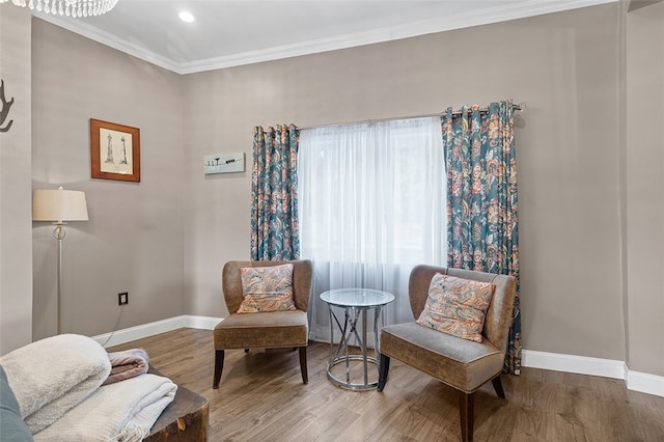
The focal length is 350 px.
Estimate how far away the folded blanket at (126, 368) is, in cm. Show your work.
Endpoints: (103, 384), (146, 352)
Actual size ≈ 22.5 cm
Apparent size = √((146 - 103)² + (384 - 352)²) = 54 px
Distance from the camera = focal length × actual size / apparent size = 350 × 22.5 / 54 = 145.8 cm
